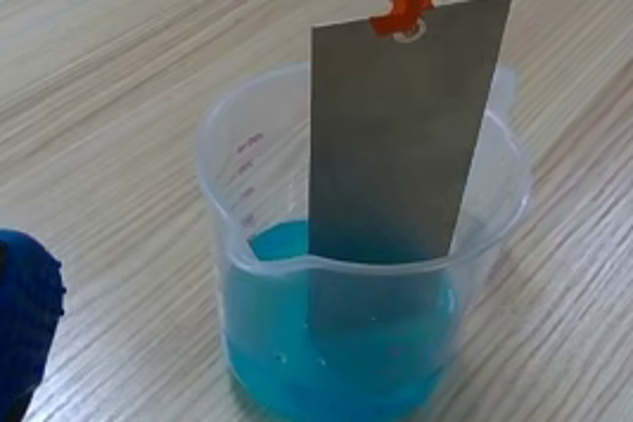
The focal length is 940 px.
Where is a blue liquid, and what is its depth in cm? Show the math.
Location: (352, 373)
Endpoints: (229, 347), (452, 352)
Span in the image = sqrt((452 - 229)^2 + (352 - 347)^2) = 223 px
Real span: about 6.9 cm
Depth = focal length * real span / span in the image = 940 * 6.9 / 223 = 29.1 cm
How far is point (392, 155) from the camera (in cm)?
22.1
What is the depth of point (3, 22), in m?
0.44
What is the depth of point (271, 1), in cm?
48.2
